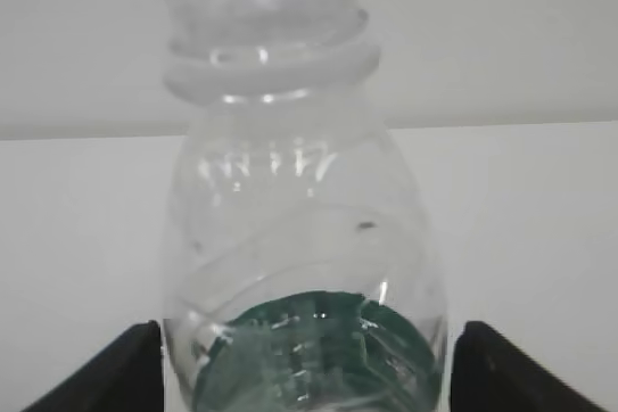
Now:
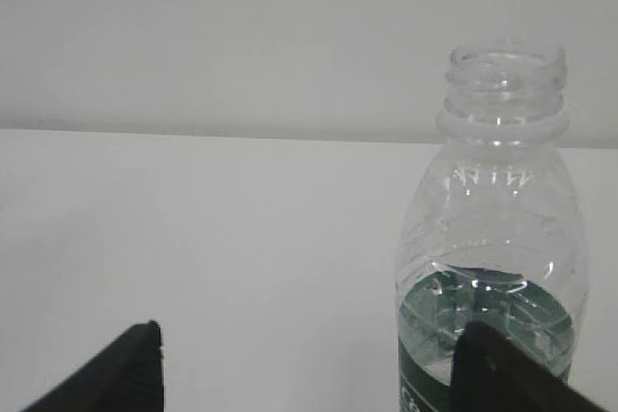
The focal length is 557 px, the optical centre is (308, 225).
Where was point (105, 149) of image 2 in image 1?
out of view
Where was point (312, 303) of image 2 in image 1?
hidden
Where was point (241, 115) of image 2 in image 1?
[78, 108]
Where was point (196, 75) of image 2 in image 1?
[12, 61]
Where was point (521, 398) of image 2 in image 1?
on the gripper
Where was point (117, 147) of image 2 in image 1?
out of view
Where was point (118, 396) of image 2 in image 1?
on the gripper
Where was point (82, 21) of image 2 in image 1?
out of view
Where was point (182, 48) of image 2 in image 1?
out of view
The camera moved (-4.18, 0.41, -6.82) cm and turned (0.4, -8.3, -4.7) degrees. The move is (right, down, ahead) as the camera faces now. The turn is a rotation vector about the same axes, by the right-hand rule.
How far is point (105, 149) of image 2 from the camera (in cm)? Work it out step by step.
Match in image 1: out of view, so can't triangulate
Depth by eye: about 52.8 cm
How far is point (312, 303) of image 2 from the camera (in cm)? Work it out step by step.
Match in image 1: hidden, so can't triangulate
Depth by eye: about 32.5 cm
